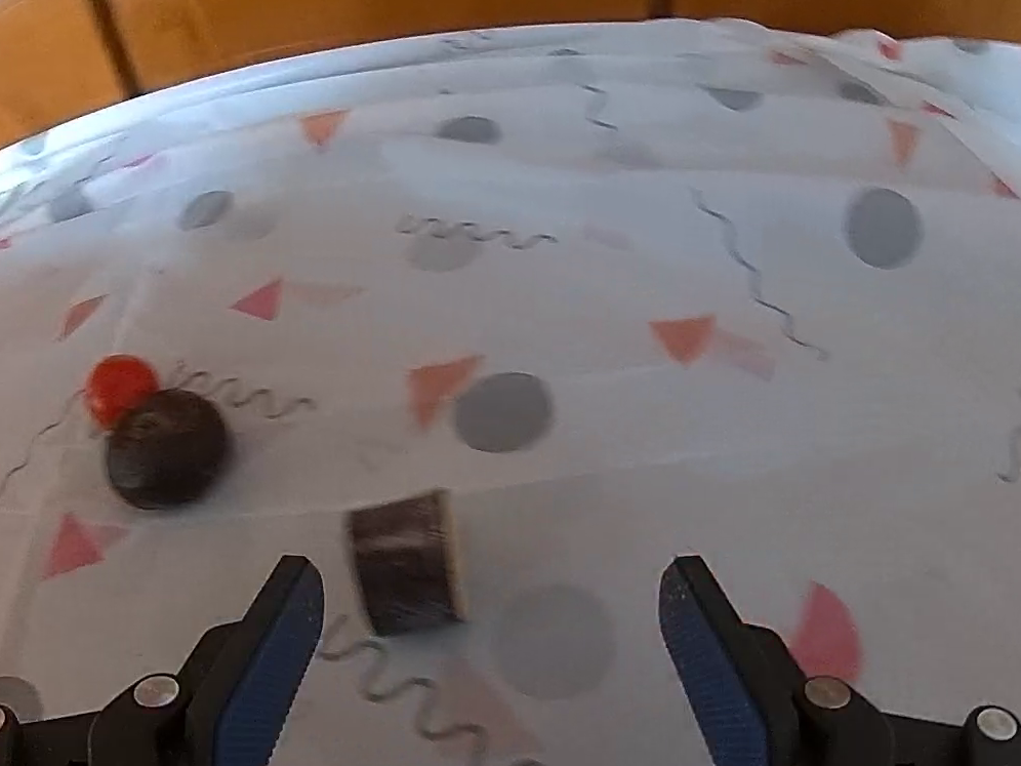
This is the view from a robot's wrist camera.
The short dark stump at pixel x=404, y=572 and the round dark fruit at pixel x=166, y=449: which is further from the camera? -> round dark fruit
Calculate the distance from the small red fruit at pixel x=122, y=383 to the dotted tablecloth at pixel x=709, y=418. In inches, please. Leave out the unit. -> 7.7
What depth does the camera see the dotted tablecloth at pixel x=709, y=418 at, in inches? Leave out the unit. -> 7.2
Depth estimate for the small red fruit at pixel x=122, y=383, please. In inches, please. Leave out the unit. -> 7.6
Planning a pinch grasp: is the short dark stump at pixel x=404, y=572 narrower than the 2 inches finger gap? Write 1 for yes and 0 for no. -> 1
